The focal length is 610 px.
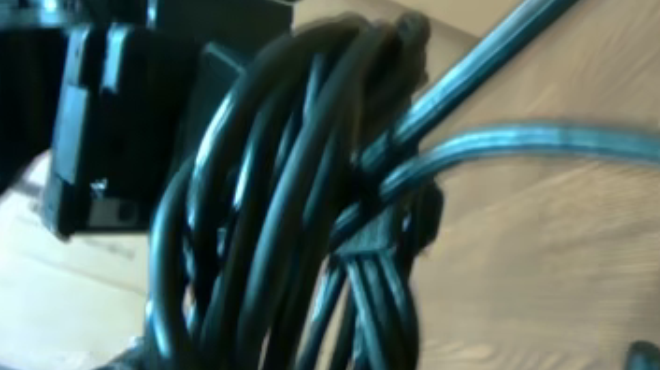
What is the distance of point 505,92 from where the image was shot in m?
0.798

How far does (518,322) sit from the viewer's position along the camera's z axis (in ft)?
1.729

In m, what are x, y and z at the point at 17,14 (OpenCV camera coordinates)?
(-0.117, -0.065, 0.243)

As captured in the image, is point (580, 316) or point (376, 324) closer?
point (376, 324)

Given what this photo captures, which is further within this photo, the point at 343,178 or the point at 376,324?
the point at 376,324

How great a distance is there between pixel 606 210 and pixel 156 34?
0.365m

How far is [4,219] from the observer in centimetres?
101.1

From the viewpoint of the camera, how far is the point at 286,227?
0.094 m

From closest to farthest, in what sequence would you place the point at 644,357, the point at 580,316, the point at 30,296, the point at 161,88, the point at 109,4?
the point at 644,357 → the point at 161,88 → the point at 109,4 → the point at 580,316 → the point at 30,296

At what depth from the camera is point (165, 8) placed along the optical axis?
20.4 centimetres

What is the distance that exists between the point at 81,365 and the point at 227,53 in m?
0.929

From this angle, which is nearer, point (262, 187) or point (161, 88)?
point (262, 187)

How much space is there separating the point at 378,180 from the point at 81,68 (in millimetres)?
114

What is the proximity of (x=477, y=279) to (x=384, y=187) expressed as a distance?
604mm

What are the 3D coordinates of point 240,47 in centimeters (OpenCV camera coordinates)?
(-3.1, -4.8, 21.6)

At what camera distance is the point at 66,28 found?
0.238 m

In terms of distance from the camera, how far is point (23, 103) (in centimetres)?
26.6

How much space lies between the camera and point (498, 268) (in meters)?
0.623

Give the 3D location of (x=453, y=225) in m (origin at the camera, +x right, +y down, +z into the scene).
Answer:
(0.177, 0.057, 0.854)

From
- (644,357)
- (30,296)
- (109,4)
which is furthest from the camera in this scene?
(30,296)

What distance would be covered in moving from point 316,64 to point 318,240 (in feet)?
0.095

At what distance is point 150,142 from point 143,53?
2.7 cm

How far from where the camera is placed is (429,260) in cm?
93.1
